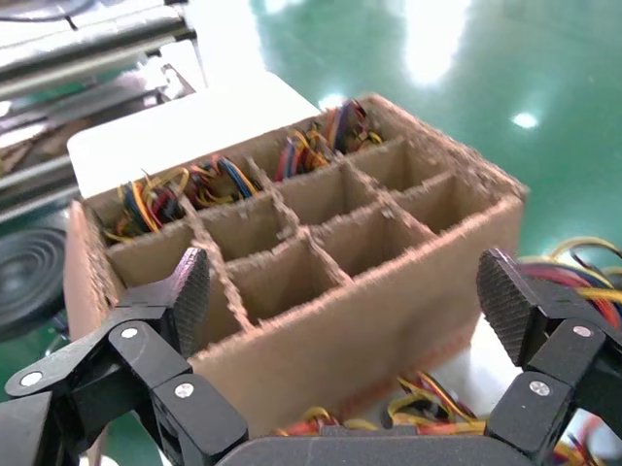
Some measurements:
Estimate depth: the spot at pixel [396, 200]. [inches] 17.7 in
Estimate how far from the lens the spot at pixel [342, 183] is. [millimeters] 517 mm
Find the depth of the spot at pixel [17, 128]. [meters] 1.834 m
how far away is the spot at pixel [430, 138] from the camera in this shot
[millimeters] 482 mm
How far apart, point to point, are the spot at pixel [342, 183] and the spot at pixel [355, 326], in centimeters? 20.7 cm
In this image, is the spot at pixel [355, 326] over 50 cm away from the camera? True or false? False
